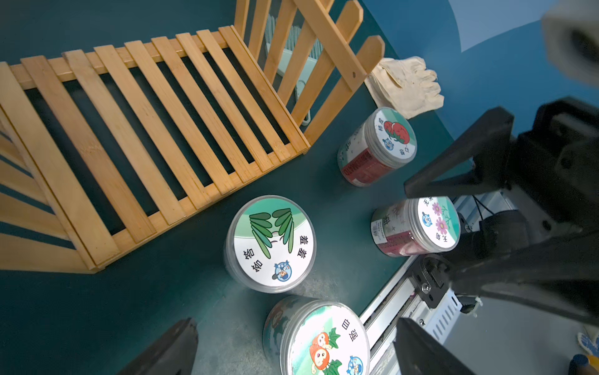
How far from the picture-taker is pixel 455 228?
28.7 cm

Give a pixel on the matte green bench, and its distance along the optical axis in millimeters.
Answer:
[97,309], 194 millimeters

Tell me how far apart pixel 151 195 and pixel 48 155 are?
0.295 ft

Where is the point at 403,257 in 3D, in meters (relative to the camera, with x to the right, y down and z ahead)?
(0.179, 0.084, 0.350)

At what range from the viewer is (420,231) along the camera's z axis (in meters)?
0.266

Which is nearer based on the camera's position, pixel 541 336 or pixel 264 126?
pixel 264 126

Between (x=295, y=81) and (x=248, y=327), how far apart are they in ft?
0.950

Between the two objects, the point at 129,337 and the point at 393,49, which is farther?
the point at 393,49

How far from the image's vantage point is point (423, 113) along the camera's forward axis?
478mm

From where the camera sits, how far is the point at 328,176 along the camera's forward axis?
1.097ft

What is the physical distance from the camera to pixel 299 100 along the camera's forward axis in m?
0.286

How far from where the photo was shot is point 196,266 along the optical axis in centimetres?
23.3

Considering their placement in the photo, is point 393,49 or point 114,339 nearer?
point 114,339

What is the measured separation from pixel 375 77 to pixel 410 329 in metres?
0.454

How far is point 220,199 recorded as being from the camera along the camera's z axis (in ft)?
0.808

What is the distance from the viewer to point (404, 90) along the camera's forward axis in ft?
1.510

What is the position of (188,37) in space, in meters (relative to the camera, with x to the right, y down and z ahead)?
(-0.142, -0.207, 0.280)

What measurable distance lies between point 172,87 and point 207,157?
106mm
